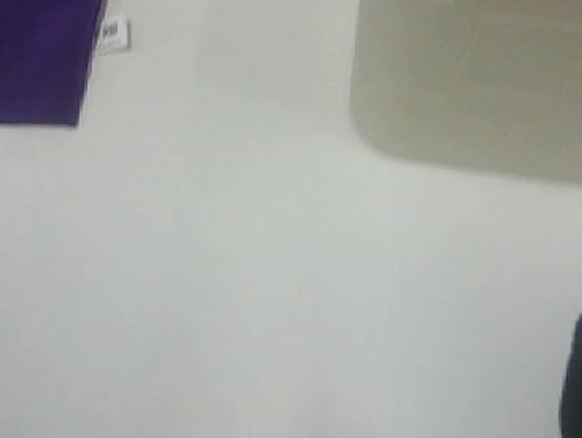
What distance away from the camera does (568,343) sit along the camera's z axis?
1.185 ft

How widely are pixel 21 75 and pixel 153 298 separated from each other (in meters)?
0.152

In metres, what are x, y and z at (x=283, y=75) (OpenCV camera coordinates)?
(-0.004, -0.079, 0.433)

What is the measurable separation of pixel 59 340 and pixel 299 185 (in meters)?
0.135

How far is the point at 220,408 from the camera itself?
34.1 centimetres

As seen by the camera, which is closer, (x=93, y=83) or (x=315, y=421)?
(x=315, y=421)

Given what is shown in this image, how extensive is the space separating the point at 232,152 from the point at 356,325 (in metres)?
0.110

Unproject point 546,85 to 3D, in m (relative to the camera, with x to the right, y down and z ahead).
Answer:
(0.104, -0.055, 0.328)

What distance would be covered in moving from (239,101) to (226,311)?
0.397ft

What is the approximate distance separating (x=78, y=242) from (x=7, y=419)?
0.084 meters

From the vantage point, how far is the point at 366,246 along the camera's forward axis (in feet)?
1.251

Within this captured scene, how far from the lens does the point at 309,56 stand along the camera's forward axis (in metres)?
0.441

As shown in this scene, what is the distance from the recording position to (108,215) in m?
0.384

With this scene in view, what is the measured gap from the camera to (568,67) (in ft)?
1.038

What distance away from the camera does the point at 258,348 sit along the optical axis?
0.355 meters

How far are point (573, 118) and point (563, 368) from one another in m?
0.108

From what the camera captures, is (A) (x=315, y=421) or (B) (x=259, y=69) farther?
(B) (x=259, y=69)

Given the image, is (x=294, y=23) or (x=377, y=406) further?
(x=294, y=23)

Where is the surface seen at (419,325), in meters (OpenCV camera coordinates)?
(0.057, 0.047, 0.362)

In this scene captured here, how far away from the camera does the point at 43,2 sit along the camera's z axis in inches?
17.70

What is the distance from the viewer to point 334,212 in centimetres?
39.0
